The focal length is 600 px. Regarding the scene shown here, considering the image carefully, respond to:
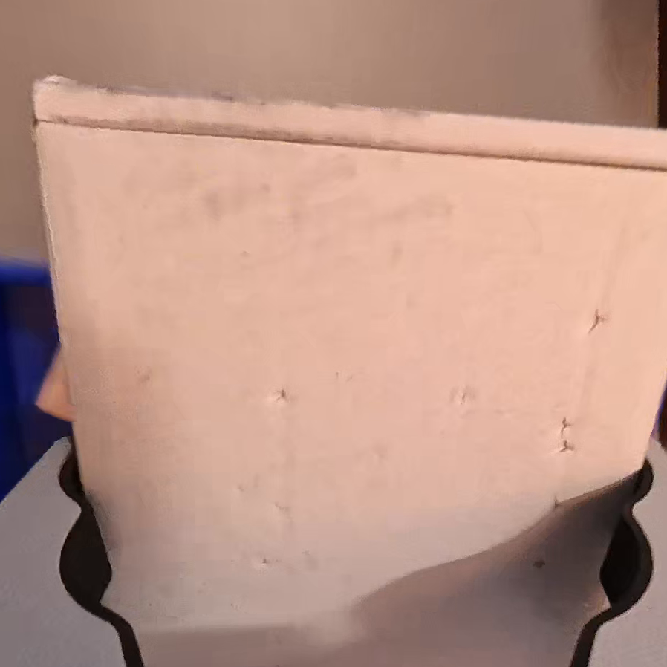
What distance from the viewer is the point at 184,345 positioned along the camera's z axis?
0.102 meters

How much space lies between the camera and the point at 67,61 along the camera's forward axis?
0.913ft

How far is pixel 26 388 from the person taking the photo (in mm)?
289

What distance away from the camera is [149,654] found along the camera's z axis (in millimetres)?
114

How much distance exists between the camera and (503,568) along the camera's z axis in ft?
0.361
